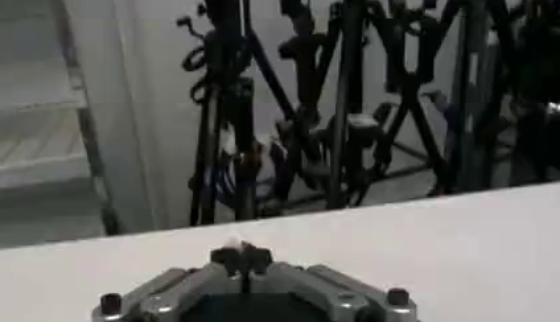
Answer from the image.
The estimated depth of the surface at (208,248) from the camera is 334 millimetres.
Of the surface at (411,287) and the surface at (144,21), the one nearer the lens is the surface at (411,287).
In this image, the depth of the surface at (21,128) is roughly 870 millimetres.
The distance between the lens and the surface at (555,62) is 1000 millimetres.
The distance between the lens and the surface at (33,114) is 946 millimetres.
From where the picture was taken, the surface at (138,71) is about 1147 millimetres away.
